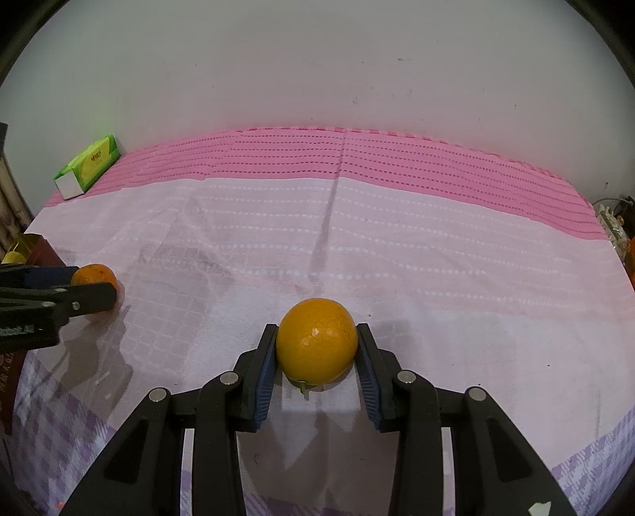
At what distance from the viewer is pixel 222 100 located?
0.289 meters

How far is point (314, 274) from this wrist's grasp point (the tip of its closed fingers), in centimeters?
3.9

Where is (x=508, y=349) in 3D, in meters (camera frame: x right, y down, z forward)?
(0.122, 0.051, 0.112)

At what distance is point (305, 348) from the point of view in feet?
0.302

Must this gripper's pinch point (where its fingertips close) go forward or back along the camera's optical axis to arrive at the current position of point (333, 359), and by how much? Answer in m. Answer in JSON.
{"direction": "back", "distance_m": 0.037}

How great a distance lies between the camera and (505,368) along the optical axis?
10.5cm

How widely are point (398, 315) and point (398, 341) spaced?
16mm

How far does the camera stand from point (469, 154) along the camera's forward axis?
0.883 feet

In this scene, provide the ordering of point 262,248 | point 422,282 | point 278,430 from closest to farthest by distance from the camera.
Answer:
point 278,430 < point 422,282 < point 262,248

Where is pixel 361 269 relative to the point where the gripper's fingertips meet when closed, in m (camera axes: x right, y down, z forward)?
(0.028, -0.036, 0.023)

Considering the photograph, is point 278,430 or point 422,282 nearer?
point 278,430

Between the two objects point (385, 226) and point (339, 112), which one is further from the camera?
point (339, 112)

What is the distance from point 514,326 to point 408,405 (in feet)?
0.392

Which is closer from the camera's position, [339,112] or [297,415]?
[297,415]

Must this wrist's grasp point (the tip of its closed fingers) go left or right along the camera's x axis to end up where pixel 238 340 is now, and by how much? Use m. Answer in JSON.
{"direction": "left", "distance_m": 0.043}

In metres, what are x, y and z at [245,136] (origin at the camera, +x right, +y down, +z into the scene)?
(-0.101, -0.191, 0.305)

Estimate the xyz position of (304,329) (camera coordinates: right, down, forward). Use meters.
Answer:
(-0.004, 0.024, 0.096)

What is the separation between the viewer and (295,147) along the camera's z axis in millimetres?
276

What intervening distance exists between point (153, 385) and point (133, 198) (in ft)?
0.783

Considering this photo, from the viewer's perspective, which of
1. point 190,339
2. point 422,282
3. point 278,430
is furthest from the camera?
point 422,282

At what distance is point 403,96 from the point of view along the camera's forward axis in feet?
0.855

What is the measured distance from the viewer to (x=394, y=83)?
0.249m

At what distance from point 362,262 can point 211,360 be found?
0.109m

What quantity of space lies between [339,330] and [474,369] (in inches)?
3.40

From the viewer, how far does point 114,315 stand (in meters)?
0.132

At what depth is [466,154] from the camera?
0.879 feet

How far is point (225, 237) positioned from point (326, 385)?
0.128 meters
